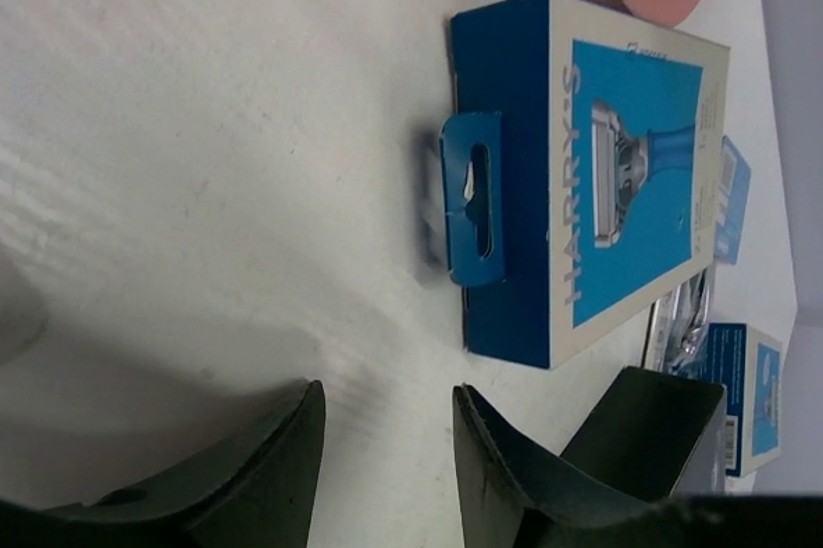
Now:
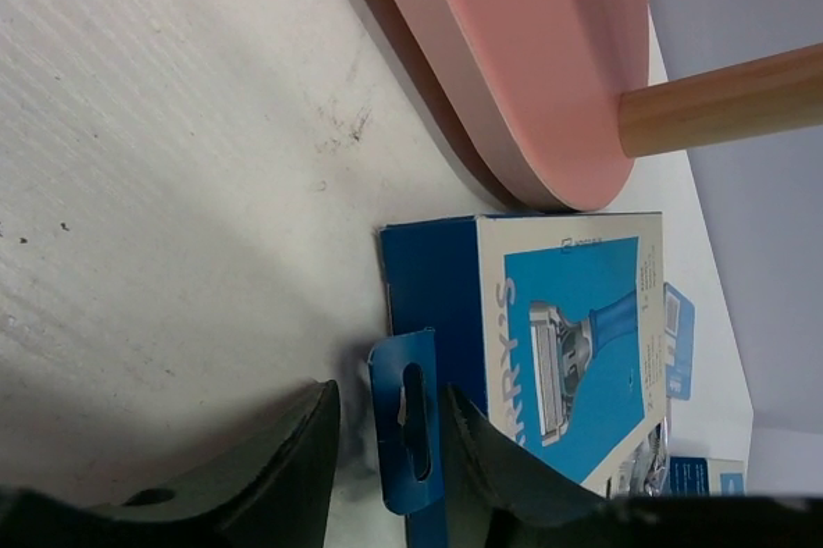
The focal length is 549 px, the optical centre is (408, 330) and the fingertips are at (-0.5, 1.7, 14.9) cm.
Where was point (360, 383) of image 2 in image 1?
[428, 169]
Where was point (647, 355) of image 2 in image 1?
[699, 197]
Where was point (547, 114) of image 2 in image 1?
out of view
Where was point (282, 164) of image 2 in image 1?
out of view
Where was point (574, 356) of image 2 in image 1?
[630, 171]
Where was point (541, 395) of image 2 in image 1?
[597, 196]
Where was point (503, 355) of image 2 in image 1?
[566, 141]
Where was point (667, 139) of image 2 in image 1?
out of view
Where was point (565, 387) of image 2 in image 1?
[619, 198]
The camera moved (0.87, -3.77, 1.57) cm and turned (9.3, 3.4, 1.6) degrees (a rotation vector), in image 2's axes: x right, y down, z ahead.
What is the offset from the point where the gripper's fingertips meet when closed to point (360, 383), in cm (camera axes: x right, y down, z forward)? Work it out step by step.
In image 1: (428, 169)
Lens distortion: small
With the camera's turn undone = (428, 169) rotated by (-9.3, -3.4, -1.6) degrees = (392, 262)
Shift in y = 262 - 383 = -121 px
Pixels from centre = 262 - 330 = -68 px
Depth = (focal length · move down - pixels from centre · move ahead) / shift = (549 · (-3.77) - (-68) · 1.57) / (-121) = (-2069.73 - (-106.76)) / (-121) = -1962.97 / (-121) = 16.2 cm
Right of the camera = (x - centre x) · depth / focal length = (360 - 408) · 16.2 / 549 = -1.4 cm
Down from the camera = (y - centre y) · depth / focal length = (383 - 330) · 16.2 / 549 = 1.6 cm
Offset = (right, down, depth) - fingertips = (-1.4, 1.6, 16.2) - (-0.5, 1.7, 14.9) = (-0.9, -0.1, 1.3) cm
If I closed now, would that point be between the fingertips? maybe
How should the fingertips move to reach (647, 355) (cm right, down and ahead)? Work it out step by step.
In image 1: (699, 197)
Lens distortion: small
With the camera's turn undone = (699, 197) rotated by (-9.3, -3.4, -1.6) degrees = (649, 284)
Shift in y = 284 - 355 = -71 px
Pixels from centre = 284 - 330 = -46 px
Depth = (focal length · move down - pixels from centre · move ahead) / shift = (549 · (-3.77) - (-46) · 1.57) / (-71) = (-2069.73 - (-72.22)) / (-71) = -1997.51 / (-71) = 28.1 cm
Right of the camera = (x - centre x) · depth / focal length = (647 - 408) · 28.1 / 549 = 12.2 cm
Down from the camera = (y - centre y) · depth / focal length = (355 - 330) · 28.1 / 549 = 1.3 cm
Offset = (right, down, depth) - fingertips = (12.2, 1.3, 28.1) - (-0.5, 1.7, 14.9) = (12.7, -0.4, 13.2) cm
If I closed now, would that point be between the fingertips? no
